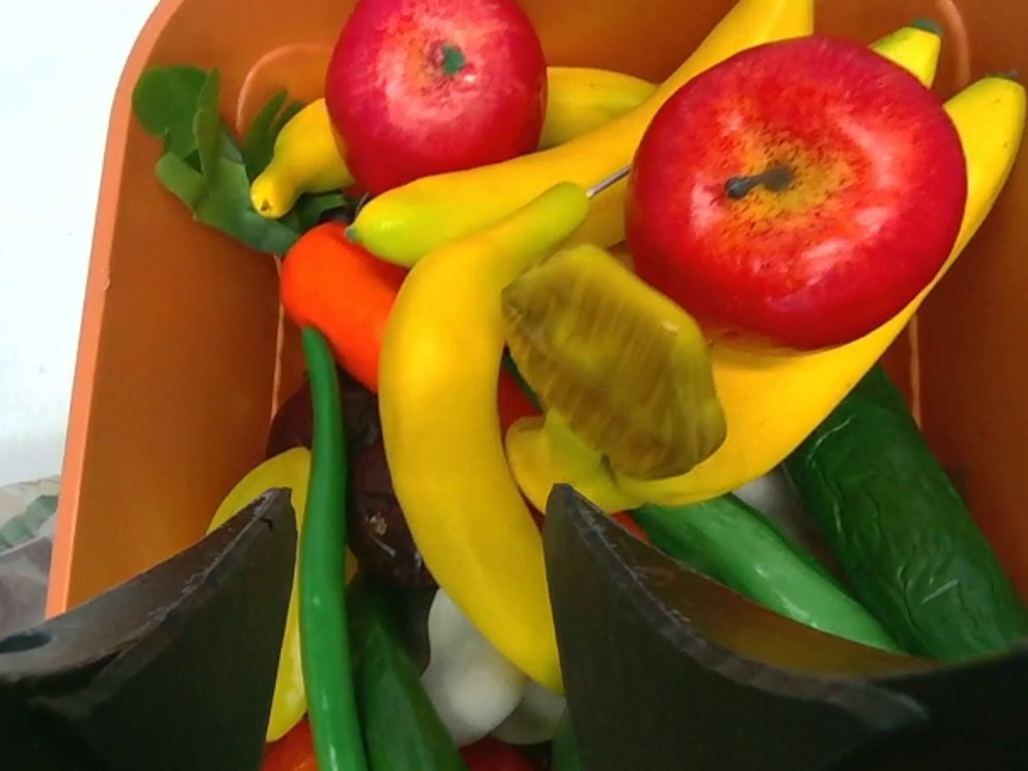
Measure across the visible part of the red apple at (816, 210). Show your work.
Physical span ~ 7.1 cm
Opposite edges: (677, 91), (917, 296)
Span in pixels = sqrt((917 - 677)**2 + (296 - 91)**2) = 316 px
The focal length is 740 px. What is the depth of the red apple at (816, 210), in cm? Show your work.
Depth = focal length * physical span / span in pixels = 740 * 7.1 / 316 = 16.6 cm
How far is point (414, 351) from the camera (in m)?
0.181
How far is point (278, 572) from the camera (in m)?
0.128
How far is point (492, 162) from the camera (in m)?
0.227
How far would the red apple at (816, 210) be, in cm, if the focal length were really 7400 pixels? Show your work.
Depth = focal length * physical span / span in pixels = 7400 * 7.1 / 316 = 166.3 cm
